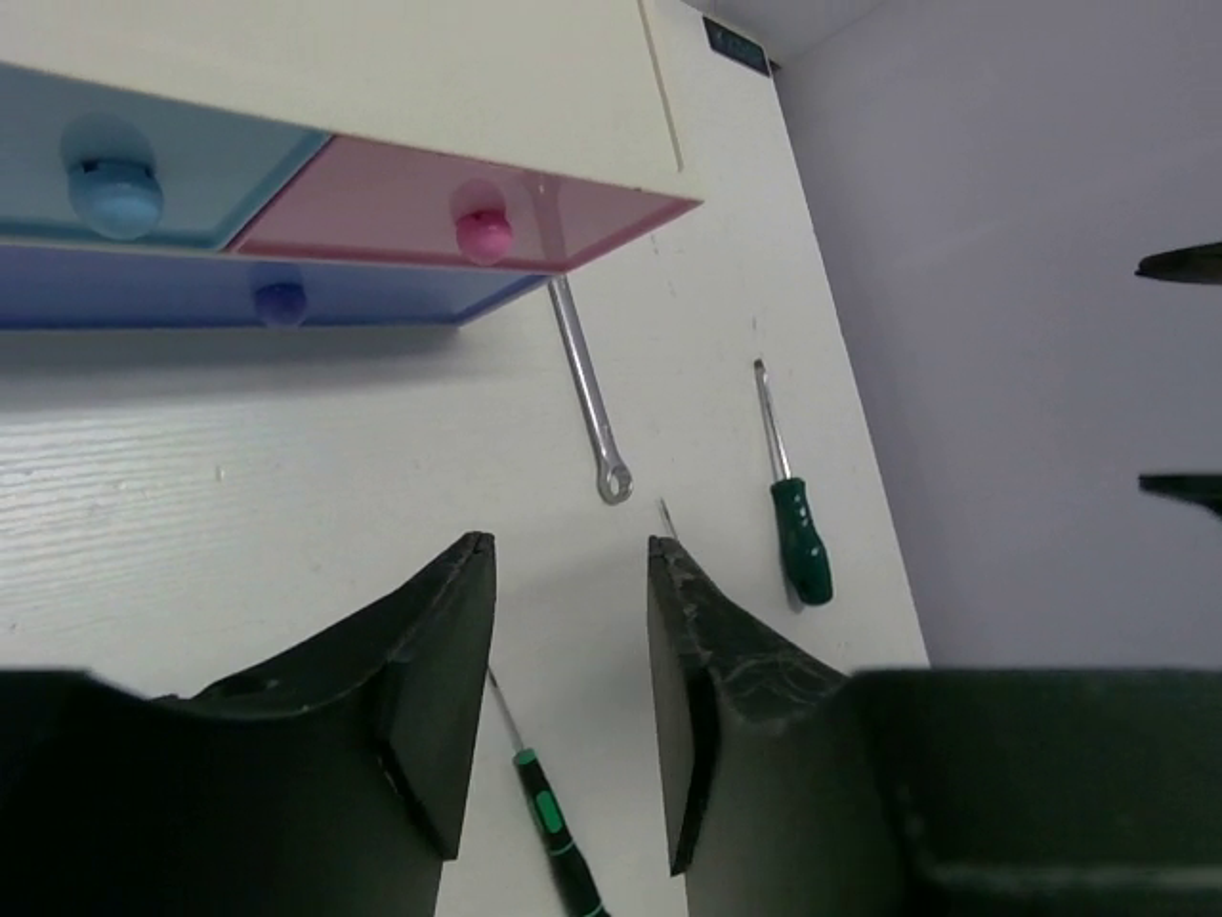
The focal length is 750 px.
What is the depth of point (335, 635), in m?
0.09
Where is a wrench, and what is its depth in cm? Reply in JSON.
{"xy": [613, 472], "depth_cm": 45.9}
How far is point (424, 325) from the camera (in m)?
0.38
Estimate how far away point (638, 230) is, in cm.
29.6
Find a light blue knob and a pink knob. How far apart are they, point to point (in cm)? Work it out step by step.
Light blue knob: pixel (117, 195), depth ≈ 17.0 cm
Pink knob: pixel (485, 234), depth ≈ 25.0 cm
Offset across the image ≈ 7.5 cm
Depth offset = 25.0 - 17.0 = 8.0 cm
Total distance = sqrt(offset across the image^2 + depth offset^2) = sqrt(7.5^2 + 8.0^2) = 11.0 cm
